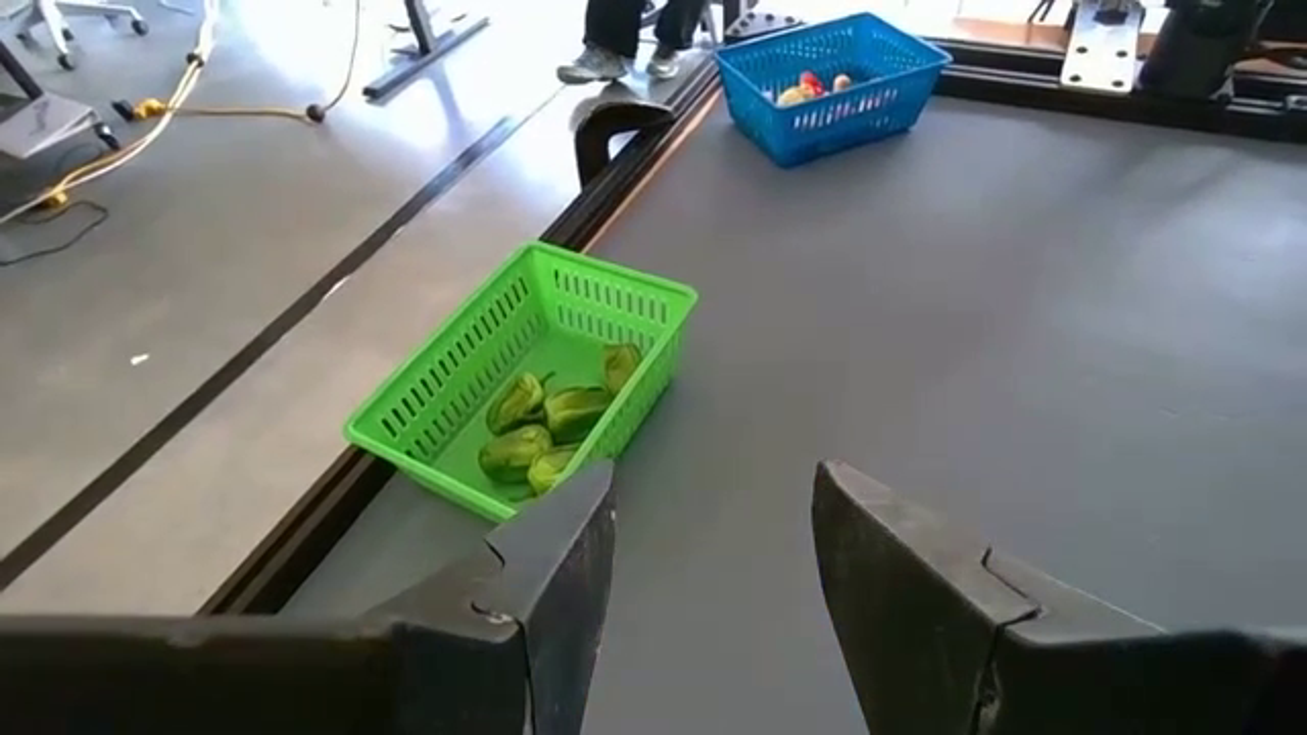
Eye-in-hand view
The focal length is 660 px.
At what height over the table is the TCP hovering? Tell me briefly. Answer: The fingertips are 0.196 m off the table.
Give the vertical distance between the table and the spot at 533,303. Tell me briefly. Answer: The spot at 533,303 is 0.025 m above the table.
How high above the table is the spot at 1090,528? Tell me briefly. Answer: Measured up from the table, the spot at 1090,528 is at 0.000 m.
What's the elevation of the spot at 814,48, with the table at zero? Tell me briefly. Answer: The spot at 814,48 is 0.037 m above the table.
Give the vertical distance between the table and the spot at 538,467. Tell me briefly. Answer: Relative to the table, the height of the spot at 538,467 is 0.023 m.
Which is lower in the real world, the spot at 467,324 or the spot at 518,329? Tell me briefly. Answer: The one that's lower is the spot at 518,329.
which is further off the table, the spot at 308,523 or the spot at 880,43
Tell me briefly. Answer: The one that's higher is the spot at 880,43.
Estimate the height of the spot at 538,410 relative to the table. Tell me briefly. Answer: Measured up from the table, the spot at 538,410 is at 0.021 m.
